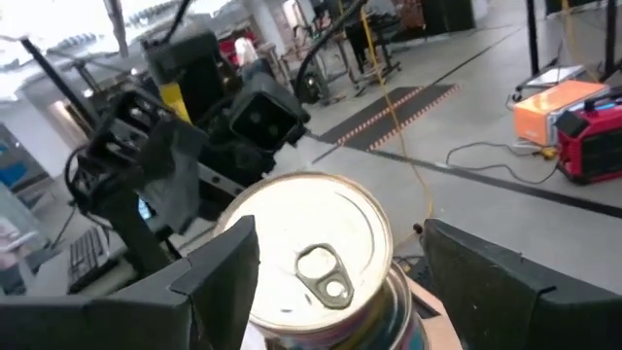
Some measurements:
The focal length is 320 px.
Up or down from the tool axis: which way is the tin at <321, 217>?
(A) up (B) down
(B) down
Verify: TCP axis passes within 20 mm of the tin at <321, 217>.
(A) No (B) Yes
(A) No
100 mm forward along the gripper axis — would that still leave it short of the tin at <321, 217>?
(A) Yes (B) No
(B) No
